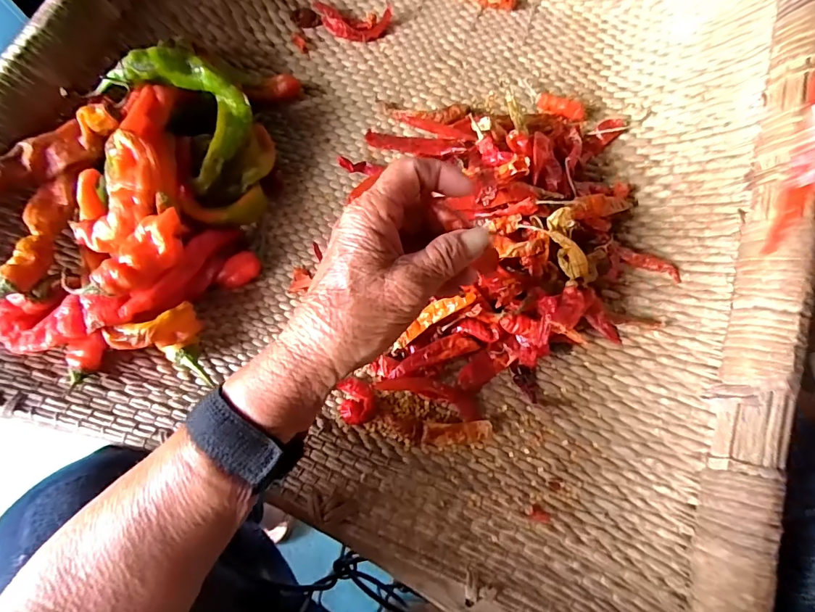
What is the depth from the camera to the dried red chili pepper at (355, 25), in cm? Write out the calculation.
Edge pixels: (314, 10), (392, 16)
Physical span across the line of sight ≈ 8.4 cm
Span in the image = √((392 - 314)² + (16 - 10)²) = 78 px
Focal length ≈ 430 px
Distance = focal length · physical span / span in the image = 430 · 8.4 / 78 = 46.3 cm
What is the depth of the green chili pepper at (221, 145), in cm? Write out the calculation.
Edge pixels: (129, 52), (236, 154)
Physical span across the line of sight ≈ 11.8 cm
Span in the image = √((236 - 129)² + (154 - 52)²) = 148 px
Distance = focal length · physical span / span in the image = 430 · 11.8 / 148 = 34.3 cm
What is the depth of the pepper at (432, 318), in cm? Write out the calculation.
Edge pixels: (391, 350), (477, 294)
Physical span across the line of sight ≈ 7.9 cm
Span in the image = √((477 - 391)² + (350 - 294)²) = 103 px
Distance = focal length · physical span / span in the image = 430 · 7.9 / 103 = 33.0 cm
